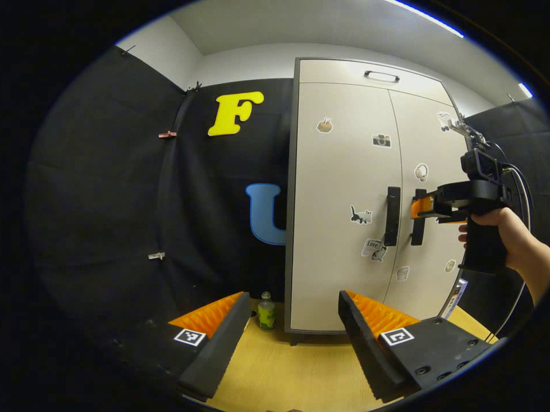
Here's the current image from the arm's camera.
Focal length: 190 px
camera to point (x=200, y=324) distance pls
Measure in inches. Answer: 3.4
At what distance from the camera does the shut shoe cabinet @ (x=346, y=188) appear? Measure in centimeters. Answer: 38.8
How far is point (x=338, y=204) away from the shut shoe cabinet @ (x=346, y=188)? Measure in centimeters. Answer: 4.6
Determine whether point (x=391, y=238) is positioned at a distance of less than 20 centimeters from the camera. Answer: No
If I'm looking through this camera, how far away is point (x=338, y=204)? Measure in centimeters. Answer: 39.3
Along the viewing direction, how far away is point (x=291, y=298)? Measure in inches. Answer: 16.9
